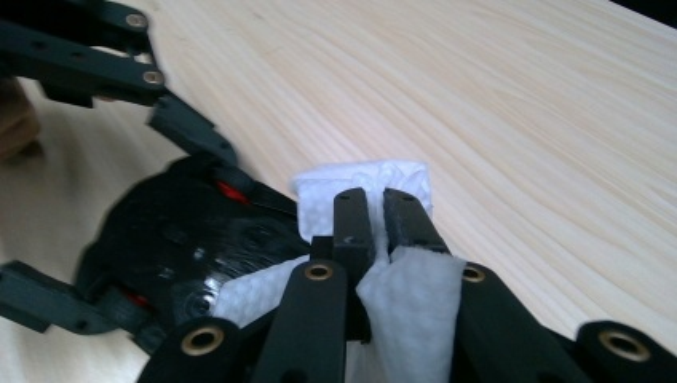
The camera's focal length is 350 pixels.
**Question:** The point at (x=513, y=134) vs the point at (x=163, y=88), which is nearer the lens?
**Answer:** The point at (x=163, y=88)

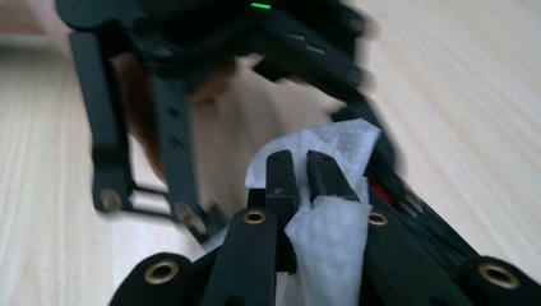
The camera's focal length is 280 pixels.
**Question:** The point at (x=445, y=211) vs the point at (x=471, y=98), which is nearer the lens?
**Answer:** The point at (x=445, y=211)

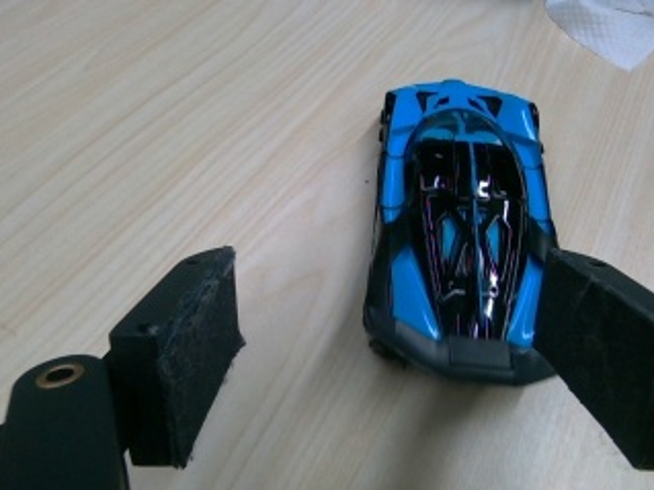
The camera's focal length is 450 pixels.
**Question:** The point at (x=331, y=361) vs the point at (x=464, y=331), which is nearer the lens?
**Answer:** The point at (x=464, y=331)

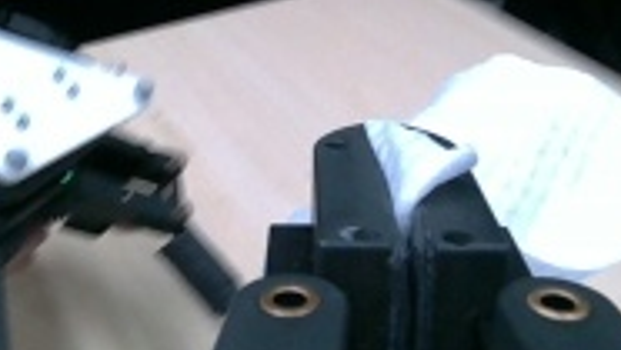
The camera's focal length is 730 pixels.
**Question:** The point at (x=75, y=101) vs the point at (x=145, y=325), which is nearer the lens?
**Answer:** The point at (x=75, y=101)

